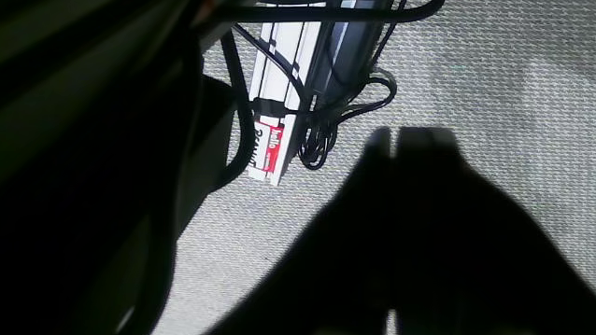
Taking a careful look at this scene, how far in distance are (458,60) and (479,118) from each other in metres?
0.086

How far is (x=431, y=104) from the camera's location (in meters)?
0.639

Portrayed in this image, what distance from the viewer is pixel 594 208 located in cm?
65.9

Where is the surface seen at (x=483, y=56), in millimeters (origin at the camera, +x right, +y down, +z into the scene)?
(219, -134, 582)

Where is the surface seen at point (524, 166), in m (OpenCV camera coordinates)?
(0.306, -0.002, 0.651)

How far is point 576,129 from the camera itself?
596 mm

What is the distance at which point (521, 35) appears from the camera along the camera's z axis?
0.553m

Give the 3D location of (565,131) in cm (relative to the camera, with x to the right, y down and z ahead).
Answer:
(34.1, -4.8, 60.3)

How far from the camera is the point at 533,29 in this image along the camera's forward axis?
544 mm

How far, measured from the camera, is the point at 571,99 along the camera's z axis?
1.890ft

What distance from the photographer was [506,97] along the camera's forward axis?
603mm

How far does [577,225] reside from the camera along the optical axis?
0.684m

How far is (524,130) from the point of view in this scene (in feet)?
2.036
